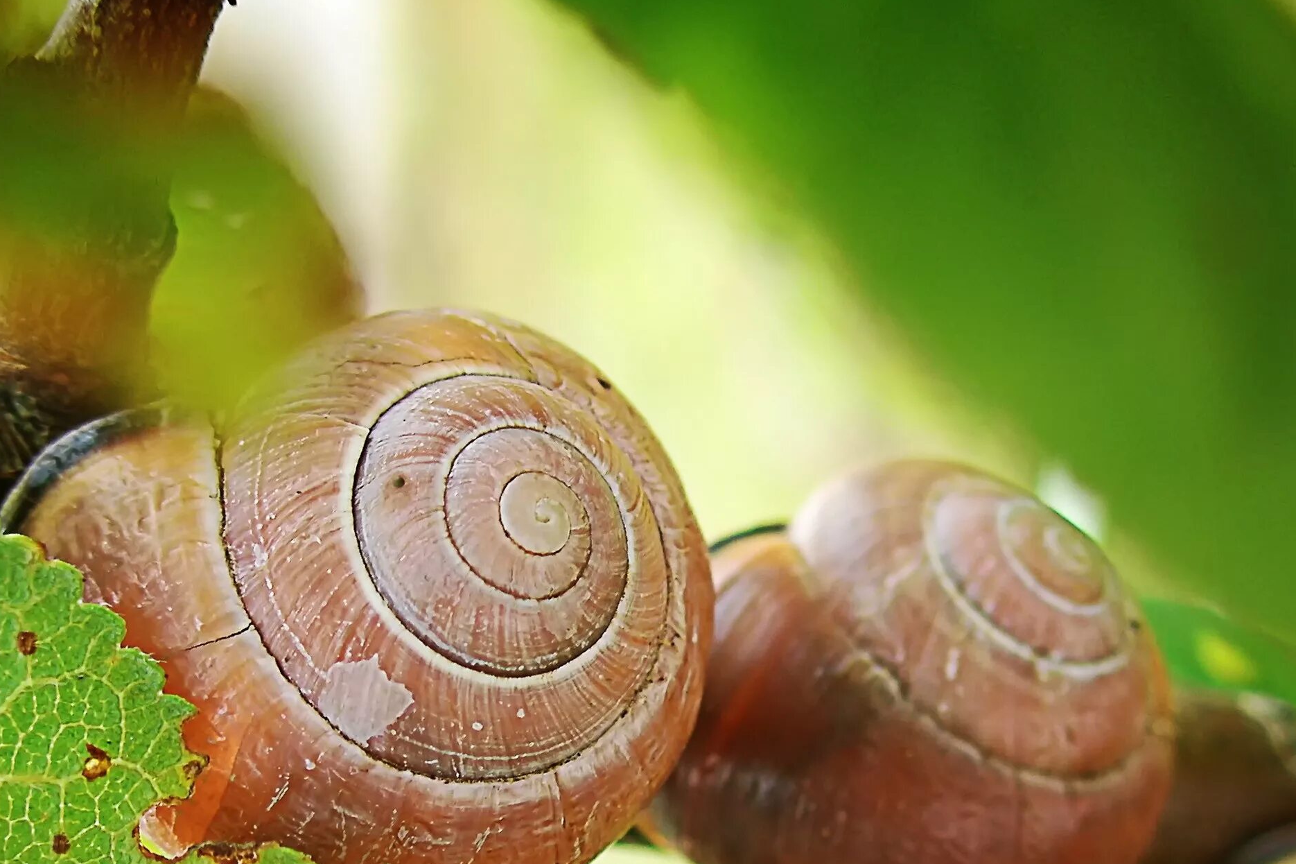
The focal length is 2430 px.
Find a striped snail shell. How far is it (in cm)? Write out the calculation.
Location: (403, 606)
Edge pixels: (60, 444), (678, 744)
Size in pixels = sqrt((678 - 60)**2 + (744 - 444)**2) = 687 px
Physical size ~ 1.9 cm
Depth = focal length * physical size / size in pixels = 2430 * 1.9 / 687 = 6.7 cm
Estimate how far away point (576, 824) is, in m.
0.068
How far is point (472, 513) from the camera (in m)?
0.066
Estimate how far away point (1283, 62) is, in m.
0.094
